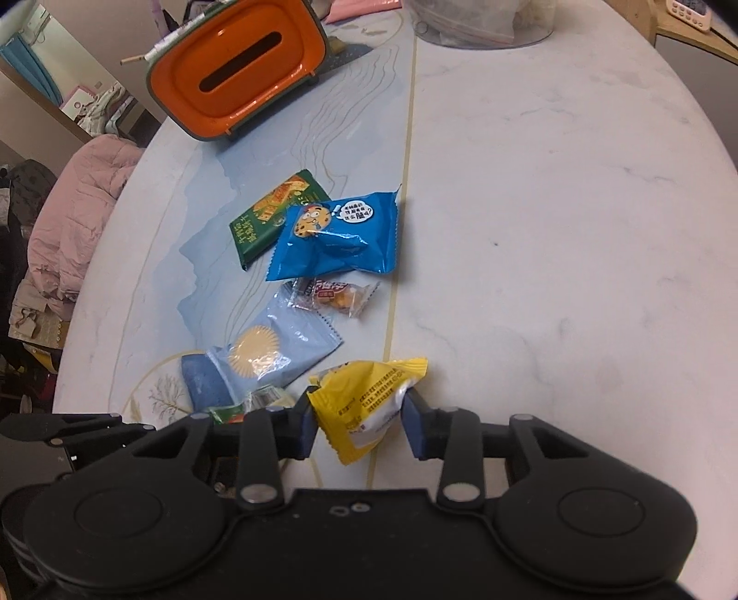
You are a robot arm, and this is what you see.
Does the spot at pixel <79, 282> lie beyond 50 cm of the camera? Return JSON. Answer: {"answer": true}
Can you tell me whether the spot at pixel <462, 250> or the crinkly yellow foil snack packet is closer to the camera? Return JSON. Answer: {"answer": "crinkly yellow foil snack packet"}
